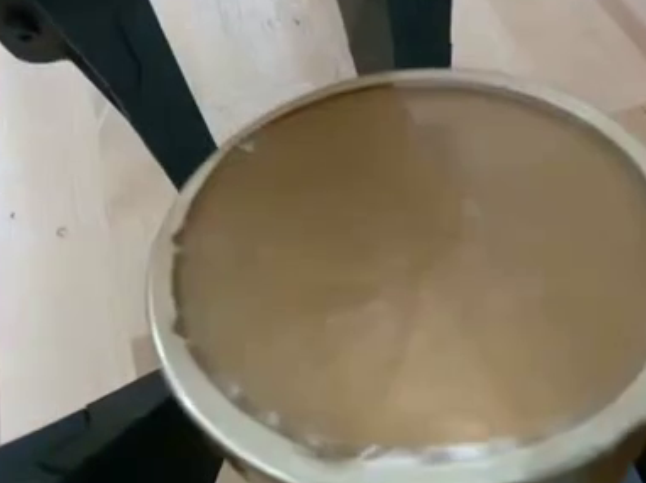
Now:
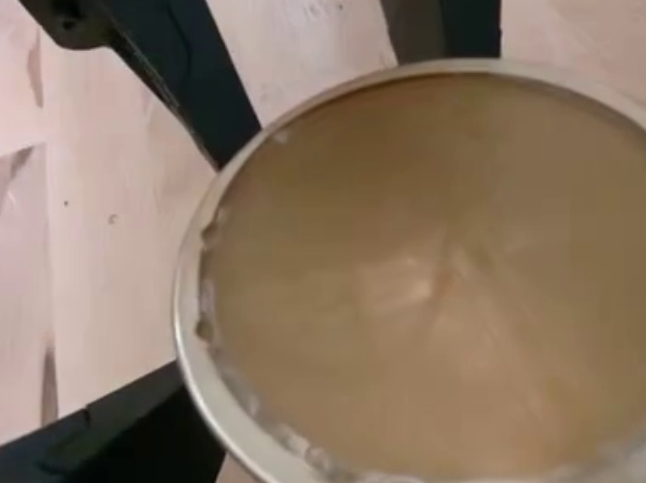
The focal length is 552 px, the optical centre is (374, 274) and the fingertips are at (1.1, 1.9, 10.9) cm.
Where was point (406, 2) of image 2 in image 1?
[361, 14]
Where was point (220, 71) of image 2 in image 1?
[172, 86]
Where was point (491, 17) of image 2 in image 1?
[441, 32]
